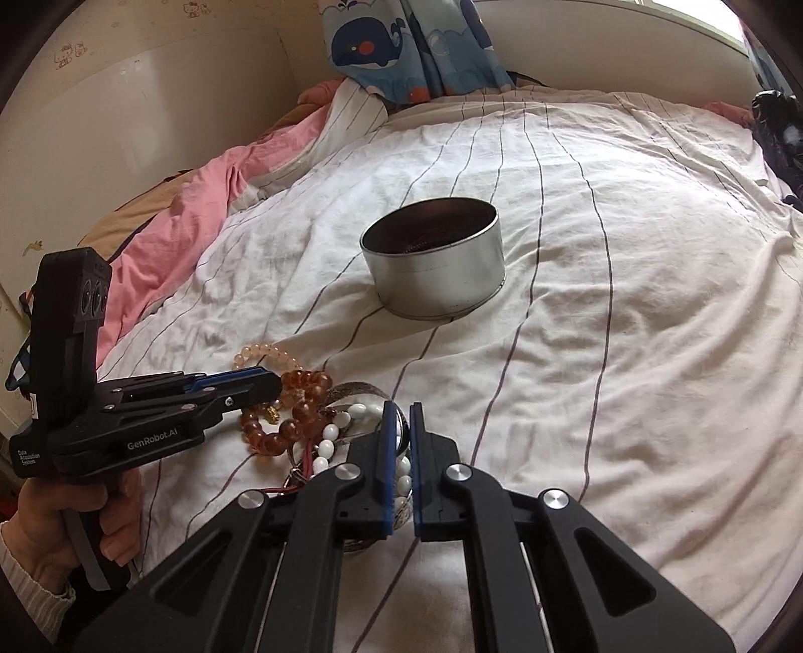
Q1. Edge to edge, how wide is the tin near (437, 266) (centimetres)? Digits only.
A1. 9.0

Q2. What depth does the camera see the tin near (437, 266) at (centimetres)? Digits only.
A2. 17.7

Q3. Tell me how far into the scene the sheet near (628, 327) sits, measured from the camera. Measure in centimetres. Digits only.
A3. 14.7

